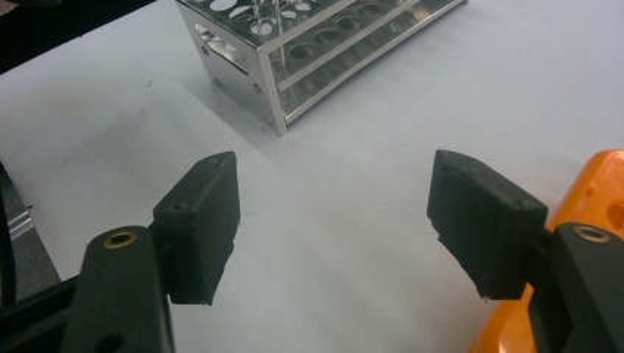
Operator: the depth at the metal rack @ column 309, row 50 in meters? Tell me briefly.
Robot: 0.219 metres, roughly.
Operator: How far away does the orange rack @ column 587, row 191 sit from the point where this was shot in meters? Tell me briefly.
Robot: About 0.132 metres.
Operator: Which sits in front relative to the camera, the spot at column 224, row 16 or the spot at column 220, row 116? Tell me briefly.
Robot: Should be the spot at column 224, row 16.
